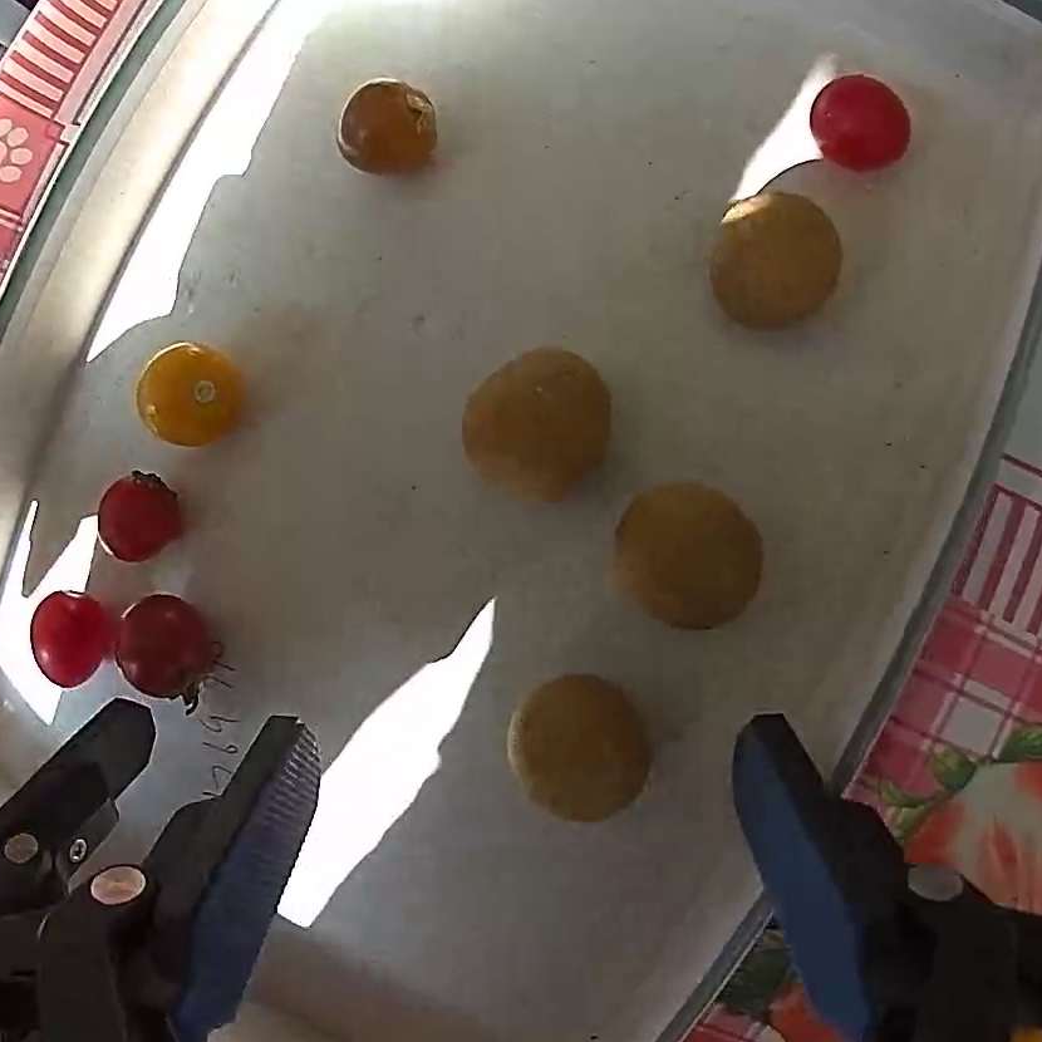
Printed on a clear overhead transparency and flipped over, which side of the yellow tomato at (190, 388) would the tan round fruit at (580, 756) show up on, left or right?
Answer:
Left.
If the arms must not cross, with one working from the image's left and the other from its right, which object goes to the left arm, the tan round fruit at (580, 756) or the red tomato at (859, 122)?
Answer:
The tan round fruit.
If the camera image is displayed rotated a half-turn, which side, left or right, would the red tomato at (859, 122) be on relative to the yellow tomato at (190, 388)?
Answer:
Left.
